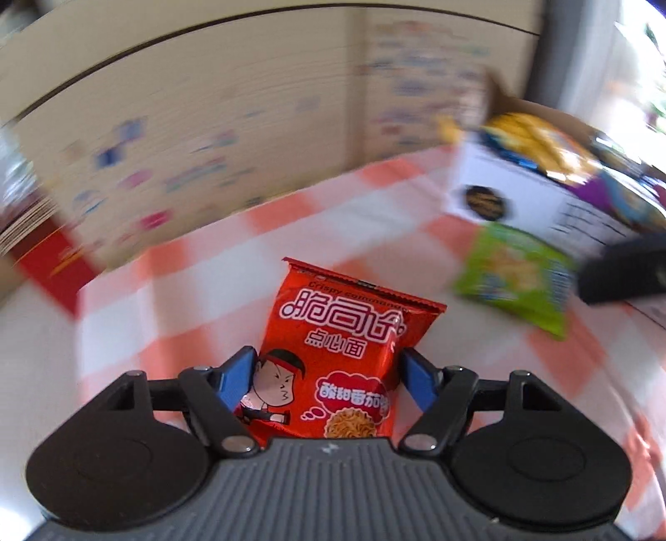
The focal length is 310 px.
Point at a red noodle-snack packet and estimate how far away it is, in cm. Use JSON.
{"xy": [324, 378], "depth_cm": 12.1}
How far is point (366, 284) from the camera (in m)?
0.14
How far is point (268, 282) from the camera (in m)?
0.20
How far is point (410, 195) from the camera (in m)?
0.25
